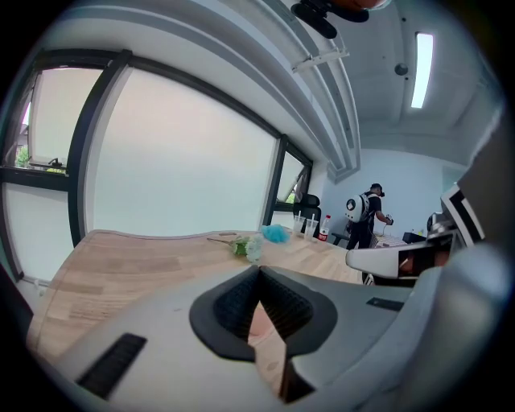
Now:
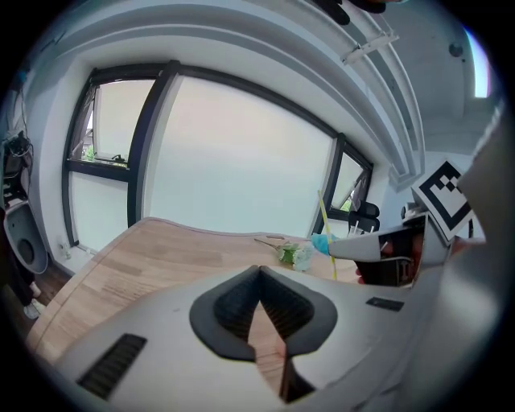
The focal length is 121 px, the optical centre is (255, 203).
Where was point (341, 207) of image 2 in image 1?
[286, 200]
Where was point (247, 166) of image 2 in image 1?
[193, 166]
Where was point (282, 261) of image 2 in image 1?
[236, 255]
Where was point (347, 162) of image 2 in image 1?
[289, 159]
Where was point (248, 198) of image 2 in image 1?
[196, 199]
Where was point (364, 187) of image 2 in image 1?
[305, 181]
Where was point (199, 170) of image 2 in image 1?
[143, 173]
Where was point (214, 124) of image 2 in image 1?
[159, 122]
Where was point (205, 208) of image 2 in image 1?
[152, 213]
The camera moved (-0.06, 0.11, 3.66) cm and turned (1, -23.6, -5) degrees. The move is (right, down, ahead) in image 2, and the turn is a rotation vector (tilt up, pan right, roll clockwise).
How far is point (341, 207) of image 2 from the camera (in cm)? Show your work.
Match in image 1: (286, 200)
Lens distortion: too large to triangulate
Depth ≈ 158.8 cm
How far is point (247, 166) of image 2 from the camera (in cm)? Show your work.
Match in image 1: (193, 166)
Lens distortion: small
Without the rotation = (193, 166) rotated by (-1, 23.6, 5) degrees = (251, 169)
Shift in x = 251 - 247 = 4 px, too small to triangulate
Depth ≈ 90.0 cm
